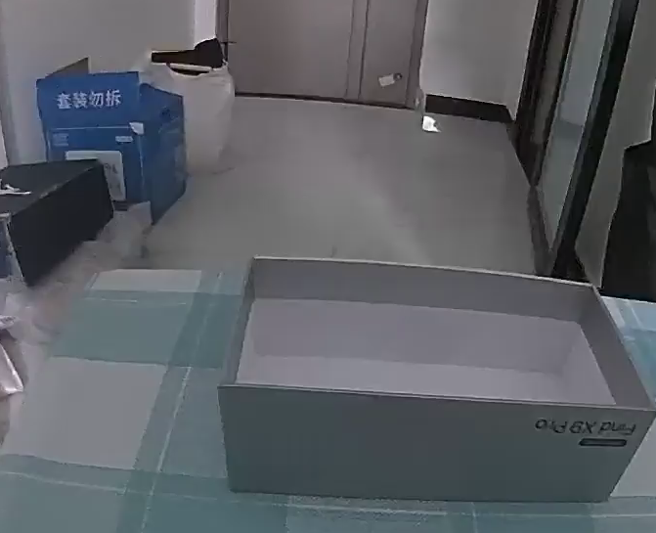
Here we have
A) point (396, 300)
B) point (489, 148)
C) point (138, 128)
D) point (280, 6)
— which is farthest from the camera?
point (280, 6)

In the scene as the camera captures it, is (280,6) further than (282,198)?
Yes

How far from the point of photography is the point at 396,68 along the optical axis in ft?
7.877

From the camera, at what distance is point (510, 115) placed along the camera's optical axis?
2376 mm

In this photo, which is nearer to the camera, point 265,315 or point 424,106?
point 265,315

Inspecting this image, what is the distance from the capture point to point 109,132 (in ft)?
4.229

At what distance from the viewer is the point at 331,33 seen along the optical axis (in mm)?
2368

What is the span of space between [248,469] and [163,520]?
0.142 feet

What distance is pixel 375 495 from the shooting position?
0.246 meters

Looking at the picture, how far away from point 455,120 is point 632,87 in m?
1.449

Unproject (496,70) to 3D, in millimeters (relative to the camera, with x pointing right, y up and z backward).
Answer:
(661, 829, -2328)

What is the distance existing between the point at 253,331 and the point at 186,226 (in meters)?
1.147

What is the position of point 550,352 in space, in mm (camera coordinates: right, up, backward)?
(122, -44, -314)

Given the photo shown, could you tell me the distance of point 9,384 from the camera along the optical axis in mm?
878

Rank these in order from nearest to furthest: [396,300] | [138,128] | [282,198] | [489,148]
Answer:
[396,300] → [138,128] → [282,198] → [489,148]

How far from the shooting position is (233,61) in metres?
2.464

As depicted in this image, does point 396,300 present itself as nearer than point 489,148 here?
Yes

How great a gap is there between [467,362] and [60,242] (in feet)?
2.840

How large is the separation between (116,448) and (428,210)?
137.1cm

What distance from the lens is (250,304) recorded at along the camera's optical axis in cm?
29.5

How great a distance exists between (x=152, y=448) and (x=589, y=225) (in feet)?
3.345

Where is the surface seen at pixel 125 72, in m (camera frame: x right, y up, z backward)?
(-0.434, 0.439, -1.221)

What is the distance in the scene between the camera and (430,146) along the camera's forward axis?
204.9cm
